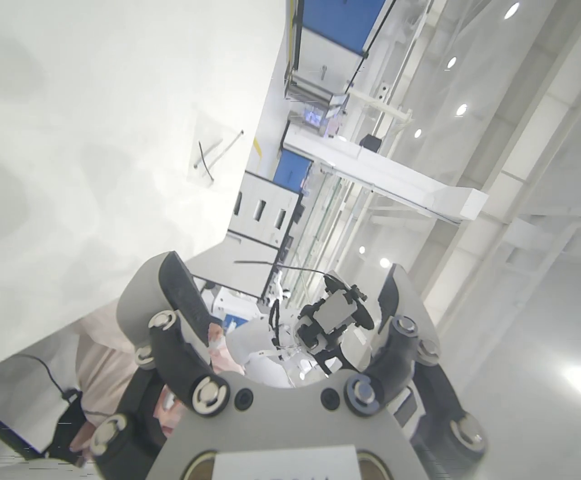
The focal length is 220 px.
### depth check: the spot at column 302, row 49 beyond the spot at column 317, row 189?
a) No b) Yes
a) No

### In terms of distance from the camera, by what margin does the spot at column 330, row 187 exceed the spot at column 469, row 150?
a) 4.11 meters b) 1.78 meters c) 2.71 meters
b) 1.78 meters

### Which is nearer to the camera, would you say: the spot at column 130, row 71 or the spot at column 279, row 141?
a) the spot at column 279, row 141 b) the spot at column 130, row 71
b) the spot at column 130, row 71

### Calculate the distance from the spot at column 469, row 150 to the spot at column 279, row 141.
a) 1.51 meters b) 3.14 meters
b) 3.14 meters

